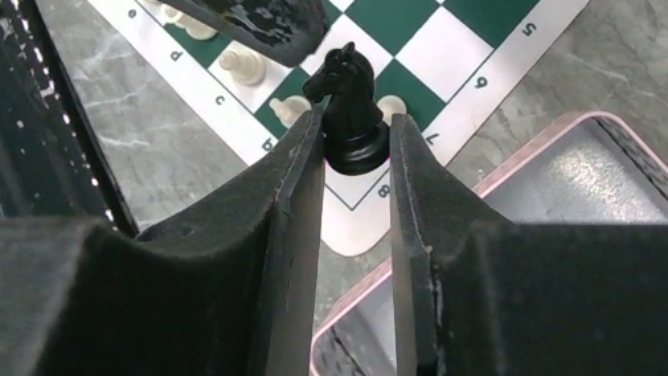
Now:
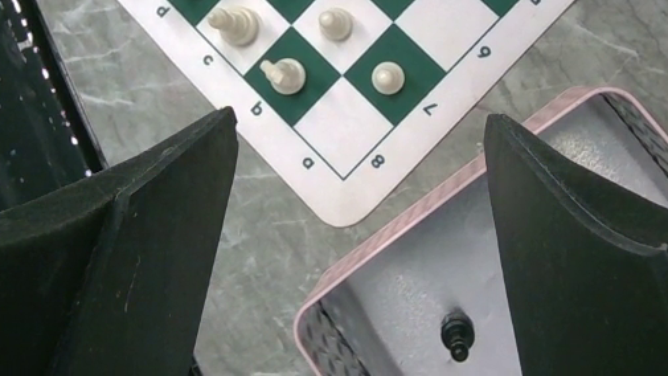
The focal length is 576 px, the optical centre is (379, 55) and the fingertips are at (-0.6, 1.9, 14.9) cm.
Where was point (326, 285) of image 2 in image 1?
[337, 313]
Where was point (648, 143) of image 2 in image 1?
[642, 164]
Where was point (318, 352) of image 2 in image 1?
out of view
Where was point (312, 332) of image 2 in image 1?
[327, 360]
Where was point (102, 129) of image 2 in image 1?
[121, 169]
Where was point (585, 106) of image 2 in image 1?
[579, 130]
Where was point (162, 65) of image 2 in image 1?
[176, 106]
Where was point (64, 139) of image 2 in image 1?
[84, 181]
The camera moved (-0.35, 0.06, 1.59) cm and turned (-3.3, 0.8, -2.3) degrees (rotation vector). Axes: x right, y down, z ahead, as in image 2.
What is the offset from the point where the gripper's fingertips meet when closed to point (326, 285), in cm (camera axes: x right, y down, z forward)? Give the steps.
In image 1: (337, 313)
Lens distortion: small
Corrected for the turn = (337, 313) rotated by (3.3, -0.8, 2.3) degrees = (321, 272)
Parallax in y = 272 - 285 = -13 px
Pixels from centre = 272 - 55 = 217 px
Depth = (focal length × move down - pixels from centre × move ahead) / parallax = (576 × 0.06 - 217 × 1.59) / (-13) = (34.56 - 345.03) / (-13) = -310.47 / (-13) = 23.9 cm
Right of the camera = (x - centre x) × depth / focal length = (326 - 379) × 23.9 / 576 = -2.2 cm
Down from the camera = (y - centre y) × depth / focal length = (285 - 55) × 23.9 / 576 = 9.5 cm
Offset = (right, down, depth) - fingertips = (-2.2, 9.5, 23.9) - (-0.6, 1.9, 14.9) = (-1.6, 7.6, 9.0) cm
If I closed now, would that point be between the fingertips? no
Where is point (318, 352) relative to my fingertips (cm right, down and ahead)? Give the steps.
In image 1: out of view, so can't triangulate
Depth by eye ≈ 24.5 cm
Right of the camera = (x - centre x) × depth / focal length = (318 - 379) × 24.5 / 576 = -2.6 cm
Down from the camera = (y - centre y) × depth / focal length = (352 - 55) × 24.5 / 576 = 12.6 cm
Offset = (right, down, depth) - fingertips = (-2.6, 12.6, 24.5) - (-0.6, 1.9, 14.9) = (-2.0, 10.7, 9.6) cm
If I closed now, would that point be between the fingertips? no
